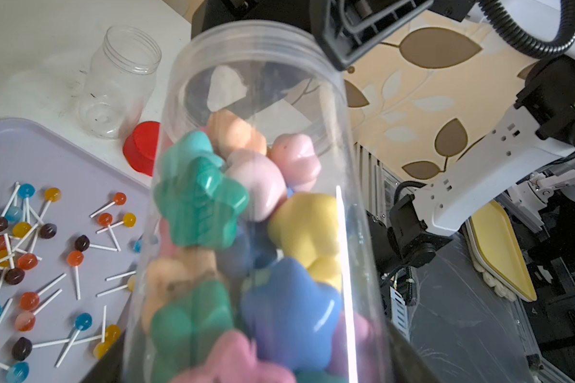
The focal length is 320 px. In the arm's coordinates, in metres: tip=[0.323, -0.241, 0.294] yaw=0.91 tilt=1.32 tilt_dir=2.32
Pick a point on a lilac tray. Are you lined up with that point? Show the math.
Lilac tray: at (12, 151)
Where the gripper would land, going straight down: (264, 335)
Error right in the image ≈ -0.163 m
Error up in the image ≈ 0.223 m
Image right, in the arm's axes = (cos(yaw), sin(yaw)) = (cos(0.91), sin(0.91)) = (0.614, 0.790)
Image up, in the arm's axes = (-sin(yaw), cos(yaw)) = (-0.790, 0.614)
Move = error right × image right + error up × image up = -0.163 × (0.614, 0.790) + 0.223 × (-0.790, 0.614) = (-0.276, 0.008) m
Target = tip + move = (0.323, -0.241) + (-0.276, 0.008) = (0.047, -0.233) m
Length of the move = √((-0.276)² + 0.008²) = 0.276 m
Lined up (within 0.02 m)? 0.276 ≥ 0.02, so no
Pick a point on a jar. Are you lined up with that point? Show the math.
Jar: at (125, 59)
Where the gripper would land, going straight down: (264, 335)
Error right in the image ≈ -0.092 m
Error up in the image ≈ 0.289 m
Image right, in the arm's axes = (cos(yaw), sin(yaw)) = (cos(0.91), sin(0.91)) = (0.614, 0.790)
Image up, in the arm's axes = (-sin(yaw), cos(yaw)) = (-0.790, 0.614)
Move = error right × image right + error up × image up = -0.092 × (0.614, 0.790) + 0.289 × (-0.790, 0.614) = (-0.285, 0.105) m
Target = tip + move = (0.323, -0.241) + (-0.285, 0.105) = (0.038, -0.136) m
Length of the move = √((-0.285)² + 0.105²) = 0.304 m
Lined up (within 0.02 m)? 0.304 ≥ 0.02, so no
